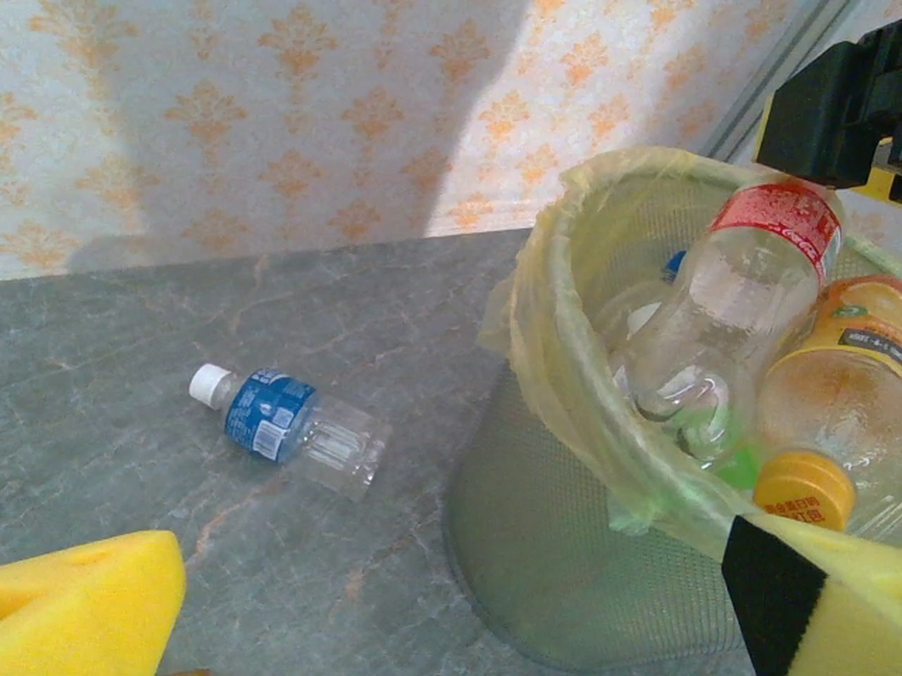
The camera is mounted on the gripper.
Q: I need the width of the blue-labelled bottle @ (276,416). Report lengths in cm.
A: 6.2 cm
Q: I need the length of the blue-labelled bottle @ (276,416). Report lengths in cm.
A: 15.8 cm
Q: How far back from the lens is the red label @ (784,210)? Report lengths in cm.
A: 26.0 cm
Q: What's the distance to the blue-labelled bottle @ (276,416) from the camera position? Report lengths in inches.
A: 16.0 in
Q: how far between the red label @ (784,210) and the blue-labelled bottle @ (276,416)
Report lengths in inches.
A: 13.4 in
